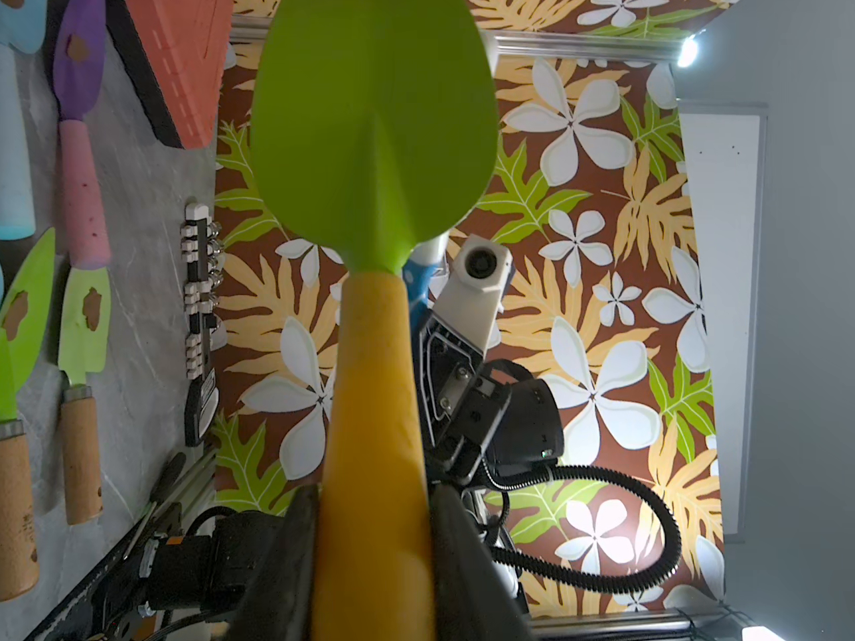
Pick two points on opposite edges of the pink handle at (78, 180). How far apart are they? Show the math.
Physical size ≈ 10.3 cm
Edge pixels: (69, 120), (92, 269)
Size in pixels = √((92 − 69)² + (269 − 120)²) = 151 px
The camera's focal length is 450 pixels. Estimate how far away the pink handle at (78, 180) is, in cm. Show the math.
Depth = focal length × physical size / size in pixels = 450 × 10.3 / 151 = 30.7 cm
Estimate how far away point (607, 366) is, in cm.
85.0
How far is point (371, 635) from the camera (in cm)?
6.9
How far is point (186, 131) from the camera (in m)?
0.49
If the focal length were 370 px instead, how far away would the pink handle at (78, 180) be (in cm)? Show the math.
Depth = focal length × physical size / size in pixels = 370 × 10.3 / 151 = 25.2 cm
